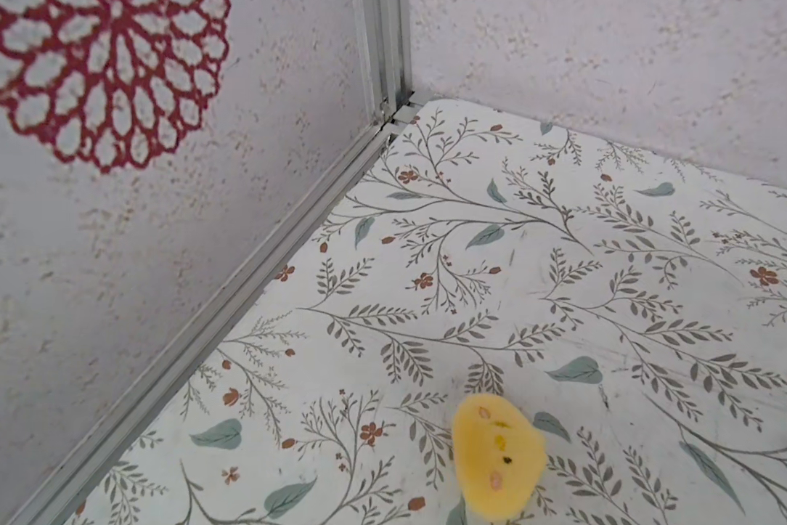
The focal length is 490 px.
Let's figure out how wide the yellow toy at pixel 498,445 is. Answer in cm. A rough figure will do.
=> 5 cm.
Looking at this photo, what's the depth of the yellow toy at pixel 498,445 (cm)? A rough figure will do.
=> 25 cm.
